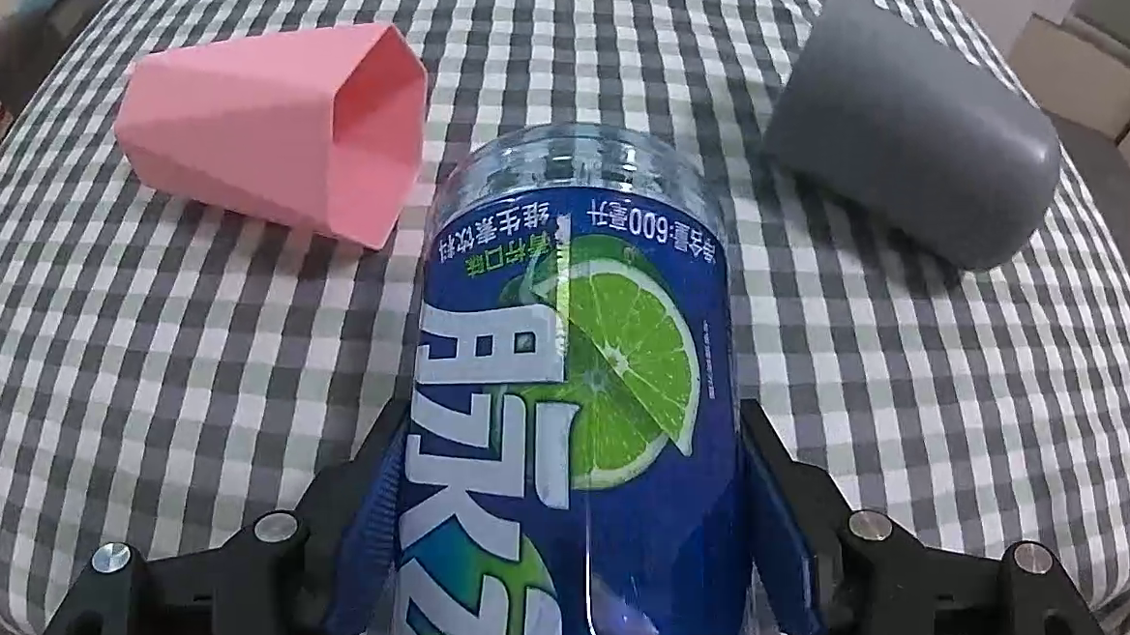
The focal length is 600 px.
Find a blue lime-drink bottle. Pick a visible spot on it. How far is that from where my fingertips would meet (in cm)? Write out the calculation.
Where the fingertips would meet: pixel (571, 416), depth ≈ 13.1 cm
Blue lime-drink bottle: pixel (575, 546), depth ≈ 7.8 cm
Ahead = object depth - fingertip depth = 7.8 - 13.1 = -5.3 cm
Right of the fingertips ≈ 0.1 cm
Down from the fingertips ≈ 0.6 cm
Total distance = √(ahead² + right² + down²) = √((-5.3)² + 0.1² + 0.6²) = 5.3 cm
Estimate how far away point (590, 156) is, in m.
0.115
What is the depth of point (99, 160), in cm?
19.5
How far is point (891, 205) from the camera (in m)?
0.187
